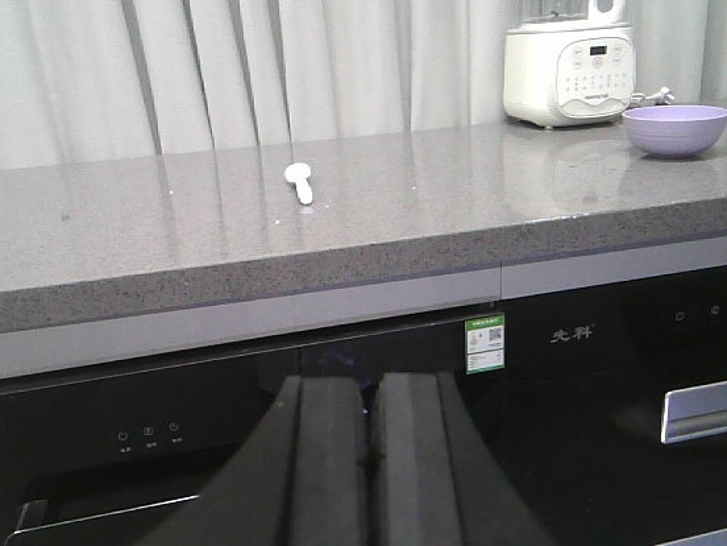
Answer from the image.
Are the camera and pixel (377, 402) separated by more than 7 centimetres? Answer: yes
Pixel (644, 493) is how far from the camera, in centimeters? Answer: 84.7
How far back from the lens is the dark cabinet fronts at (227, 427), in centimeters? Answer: 67.6
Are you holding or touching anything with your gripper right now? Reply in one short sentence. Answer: No, my gripper doesn't appear to be holding or touching anything.
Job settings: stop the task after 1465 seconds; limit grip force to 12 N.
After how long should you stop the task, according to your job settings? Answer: I should stop the task after 1465 seconds.
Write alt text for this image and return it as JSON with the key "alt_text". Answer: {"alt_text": "A speckled grey kitchen counter above glossy black built-in appliances, with a white utensil, a white appliance and a purple bowl on top."}
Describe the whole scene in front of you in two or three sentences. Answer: I'm facing a kitchen counter with a speckled grey top and pale curtains behind it. A small white utensil lies on the counter, with a white appliance with a control panel and a purple bowl towards the right. Below are glossy black fronts with small control icons and a green and white label.
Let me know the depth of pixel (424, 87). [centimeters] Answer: 123.1
